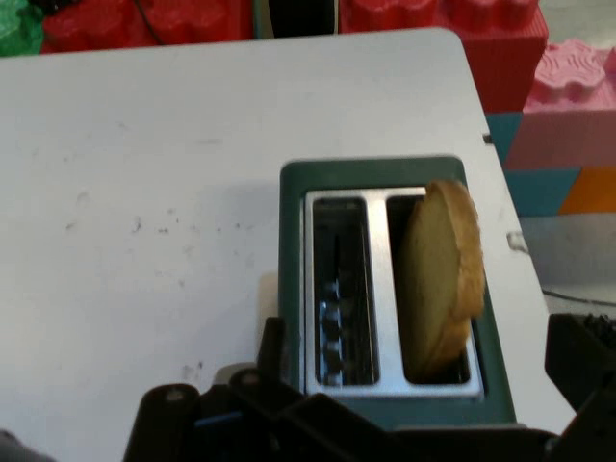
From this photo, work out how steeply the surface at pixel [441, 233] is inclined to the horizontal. 82°.
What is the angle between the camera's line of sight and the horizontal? 55°.
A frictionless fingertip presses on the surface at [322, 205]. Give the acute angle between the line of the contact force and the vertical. 86°.
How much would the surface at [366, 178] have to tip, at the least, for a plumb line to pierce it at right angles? 2°.
